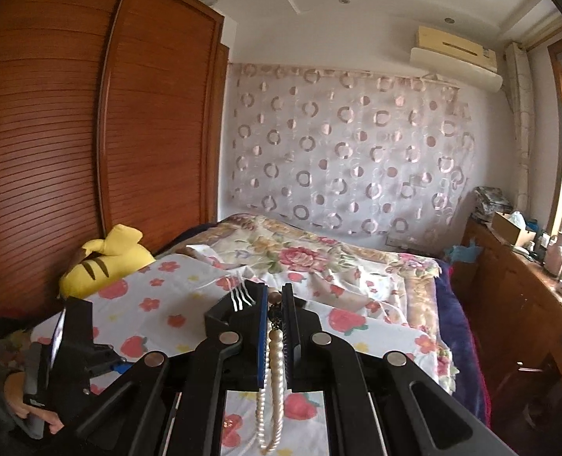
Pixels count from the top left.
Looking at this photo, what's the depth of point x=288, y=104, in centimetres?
195.6 cm
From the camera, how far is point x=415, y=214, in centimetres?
183.9 cm
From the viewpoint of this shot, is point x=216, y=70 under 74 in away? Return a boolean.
true
